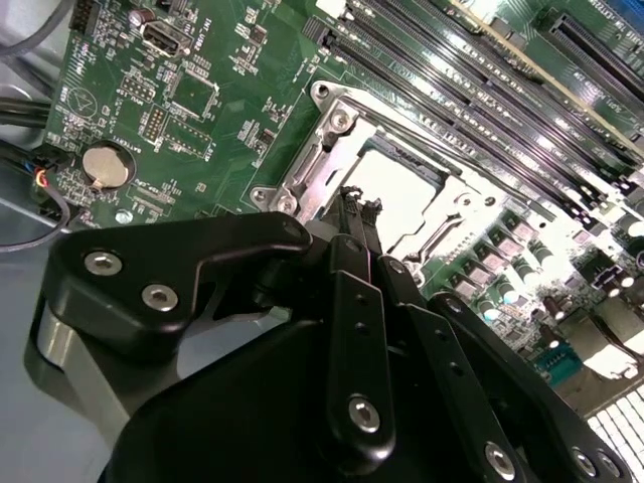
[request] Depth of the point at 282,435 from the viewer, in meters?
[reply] 0.064 m
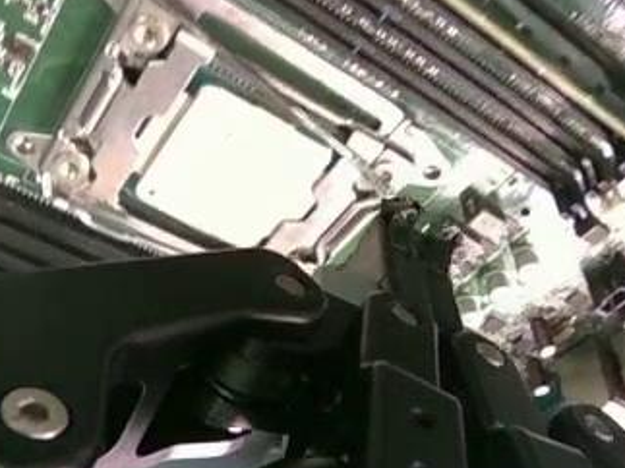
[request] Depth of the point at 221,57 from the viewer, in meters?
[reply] 0.186 m
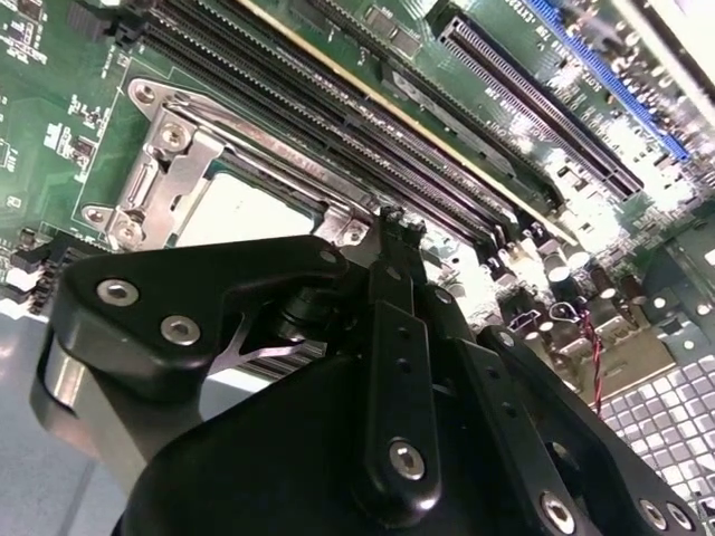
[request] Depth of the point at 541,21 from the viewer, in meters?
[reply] 0.121 m
